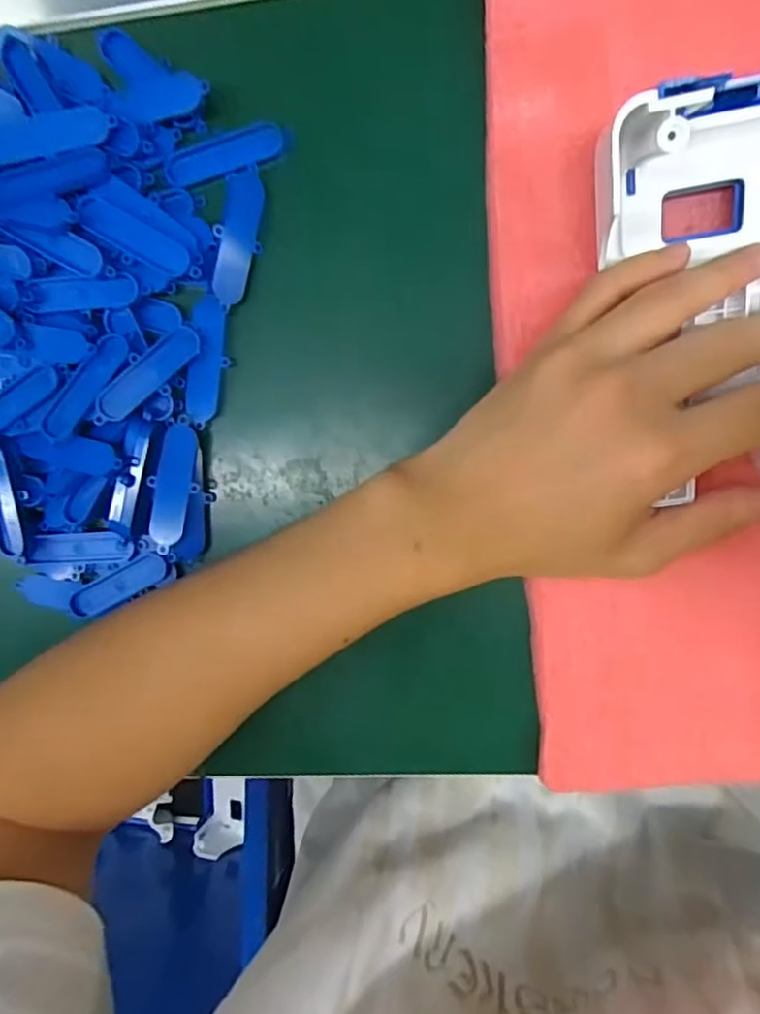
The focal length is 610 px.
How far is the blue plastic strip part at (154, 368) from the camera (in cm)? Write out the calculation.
Opposite edges: (97, 418), (196, 332)
Actual size: about 5.6 cm
Size in pixels = sqrt((196 - 97)^2 + (418 - 332)^2) = 131 px
Distance from the camera = focal length * actual size / size in pixels = 610 * 5.6 / 131 = 26.1 cm
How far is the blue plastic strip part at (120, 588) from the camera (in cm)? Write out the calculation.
Opposite edges: (73, 613), (166, 559)
Actual size: about 5.0 cm
Size in pixels = sqrt((166 - 73)^2 + (613 - 559)^2) = 108 px
Distance from the camera = focal length * actual size / size in pixels = 610 * 5.0 / 108 = 28.2 cm
